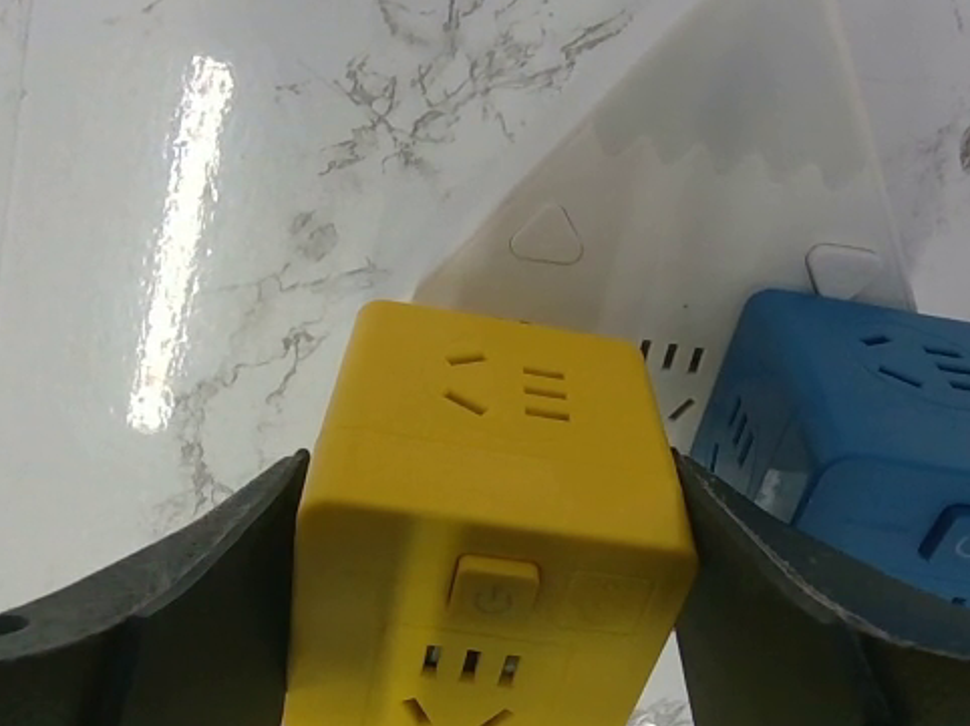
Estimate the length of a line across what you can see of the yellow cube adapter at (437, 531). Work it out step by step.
Real size ≈ 5.9 cm
Edges: (298, 516), (694, 561)
Apparent size = sqrt((694 - 298)^2 + (561 - 516)^2) = 399 px
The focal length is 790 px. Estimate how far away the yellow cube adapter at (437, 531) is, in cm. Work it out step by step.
Depth = focal length * real size / apparent size = 790 * 5.9 / 399 = 11.7 cm
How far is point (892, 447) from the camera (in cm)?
13.7
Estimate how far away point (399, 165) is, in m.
0.205
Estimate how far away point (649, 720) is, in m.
0.264
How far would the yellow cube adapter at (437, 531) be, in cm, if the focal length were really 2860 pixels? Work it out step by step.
Depth = focal length * real size / apparent size = 2860 * 5.9 / 399 = 42.3 cm
